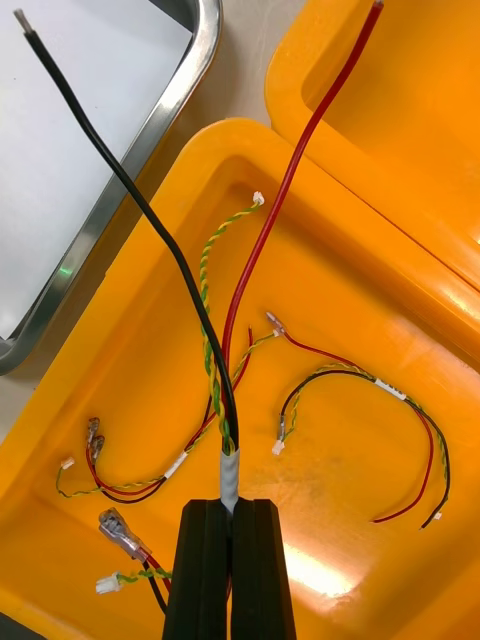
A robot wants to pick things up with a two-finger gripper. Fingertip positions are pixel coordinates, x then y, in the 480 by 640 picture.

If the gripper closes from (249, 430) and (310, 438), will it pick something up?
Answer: Yes

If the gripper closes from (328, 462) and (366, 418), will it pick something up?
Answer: No

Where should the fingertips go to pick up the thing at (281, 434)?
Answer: [[270, 452], [302, 406]]

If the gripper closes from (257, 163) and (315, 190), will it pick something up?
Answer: Yes

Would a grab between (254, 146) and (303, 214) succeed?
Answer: Yes

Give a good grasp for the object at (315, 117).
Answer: [[268, 140], [324, 169]]

